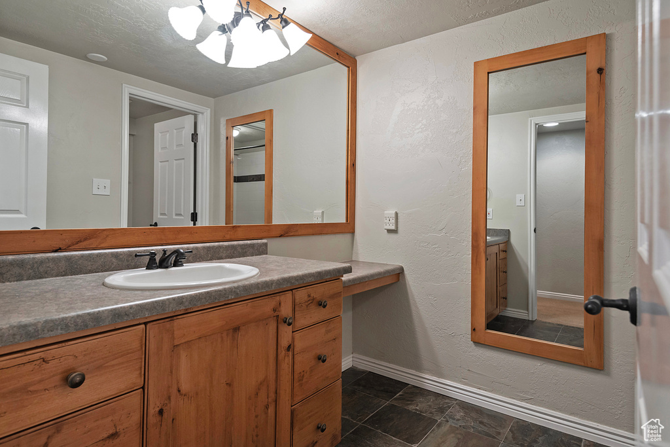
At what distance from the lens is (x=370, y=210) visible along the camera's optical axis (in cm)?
253

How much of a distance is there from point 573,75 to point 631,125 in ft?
1.19

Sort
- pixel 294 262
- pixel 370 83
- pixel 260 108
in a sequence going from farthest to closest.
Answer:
pixel 370 83 > pixel 260 108 > pixel 294 262

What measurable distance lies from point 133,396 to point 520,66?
2.24 m

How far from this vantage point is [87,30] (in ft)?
4.33

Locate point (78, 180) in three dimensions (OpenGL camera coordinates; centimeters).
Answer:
(-94, 16, -131)

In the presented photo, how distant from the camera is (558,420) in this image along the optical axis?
181 centimetres

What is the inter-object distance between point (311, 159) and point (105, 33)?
1235 mm

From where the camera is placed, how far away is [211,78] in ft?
5.66

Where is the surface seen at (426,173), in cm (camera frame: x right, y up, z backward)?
(58, 32, -226)

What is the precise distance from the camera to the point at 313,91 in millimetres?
2314

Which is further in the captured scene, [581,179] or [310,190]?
[310,190]

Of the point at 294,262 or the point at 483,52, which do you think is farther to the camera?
the point at 483,52

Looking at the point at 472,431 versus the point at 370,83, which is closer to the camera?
the point at 472,431

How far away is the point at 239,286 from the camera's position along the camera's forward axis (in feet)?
3.70

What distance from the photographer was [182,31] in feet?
5.19

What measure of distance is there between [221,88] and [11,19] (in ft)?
2.56

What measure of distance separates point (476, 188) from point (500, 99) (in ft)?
1.67

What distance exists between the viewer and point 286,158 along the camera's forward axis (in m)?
2.18

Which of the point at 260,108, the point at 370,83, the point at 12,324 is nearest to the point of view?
the point at 12,324

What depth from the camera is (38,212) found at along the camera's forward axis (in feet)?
4.03

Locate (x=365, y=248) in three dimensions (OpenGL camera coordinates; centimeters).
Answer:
(22, -18, -256)

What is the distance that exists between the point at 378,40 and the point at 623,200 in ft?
5.41
